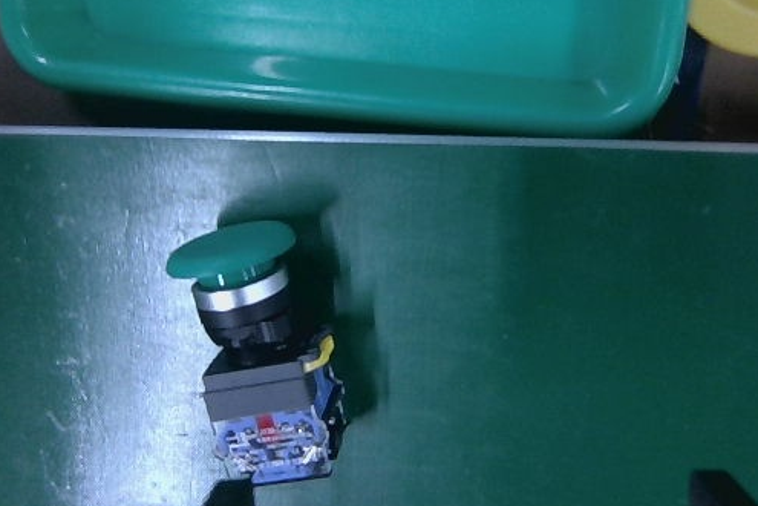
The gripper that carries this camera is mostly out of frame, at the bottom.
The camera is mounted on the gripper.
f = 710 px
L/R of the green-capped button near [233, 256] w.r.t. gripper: left
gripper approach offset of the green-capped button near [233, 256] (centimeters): 4.4
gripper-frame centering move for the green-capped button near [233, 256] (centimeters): left by 6.3, up by 4.7
